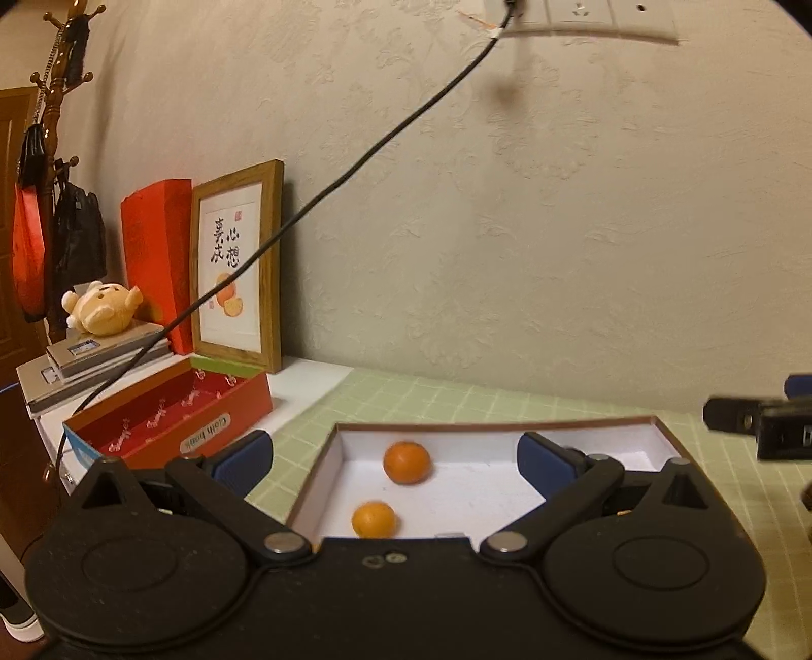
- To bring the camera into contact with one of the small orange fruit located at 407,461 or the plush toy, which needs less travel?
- The small orange fruit.
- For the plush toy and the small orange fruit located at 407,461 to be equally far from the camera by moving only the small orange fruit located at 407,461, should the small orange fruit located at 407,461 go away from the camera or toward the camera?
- Away from the camera.
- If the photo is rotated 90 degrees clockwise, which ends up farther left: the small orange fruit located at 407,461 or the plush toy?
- The small orange fruit.
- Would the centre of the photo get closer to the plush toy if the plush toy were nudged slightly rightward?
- Yes.
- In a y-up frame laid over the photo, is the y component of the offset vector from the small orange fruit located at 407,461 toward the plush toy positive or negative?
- Positive.
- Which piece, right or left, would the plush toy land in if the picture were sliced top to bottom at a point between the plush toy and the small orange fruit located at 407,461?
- Left.
